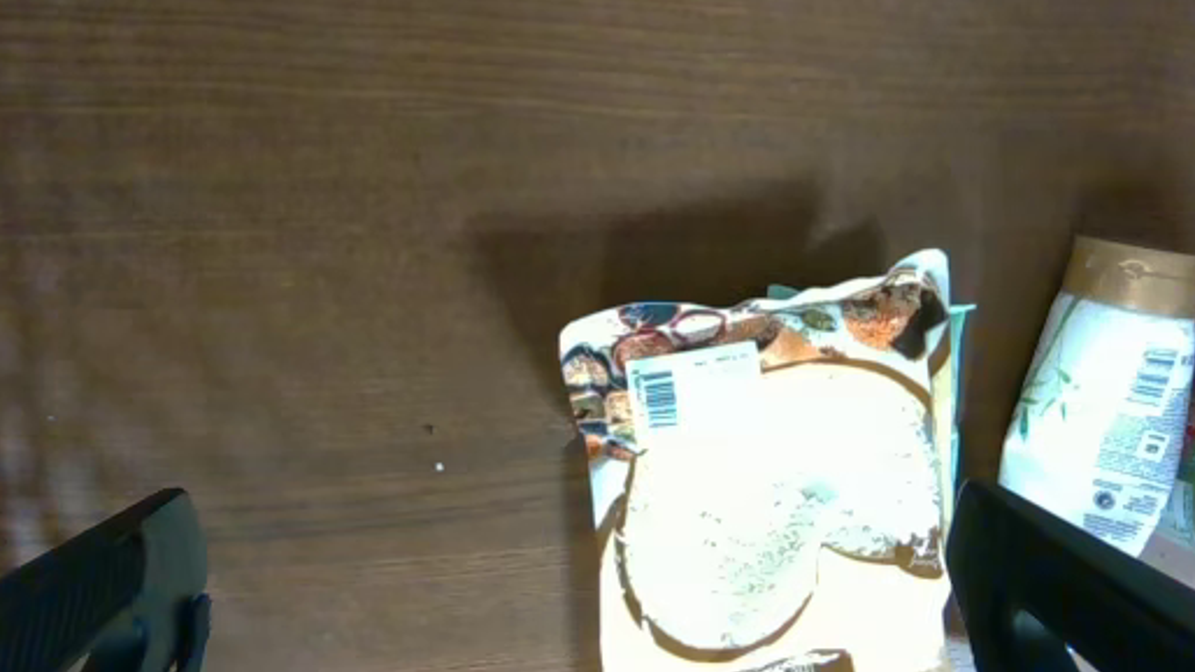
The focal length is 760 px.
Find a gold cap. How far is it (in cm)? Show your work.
Location: (1128, 277)
Endpoints: (1131, 308), (1141, 246)
Span in pixels = √((1141 − 1131)² + (308 − 246)²) = 63 px
True span ≈ 2.6 cm
Depth = focal length × true span / span in pixels = 760 × 2.6 / 63 = 31.4 cm
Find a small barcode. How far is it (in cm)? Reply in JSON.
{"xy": [659, 387], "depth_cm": 27.9}
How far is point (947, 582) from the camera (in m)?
0.306
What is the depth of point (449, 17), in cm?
29.0
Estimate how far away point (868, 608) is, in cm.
30.7
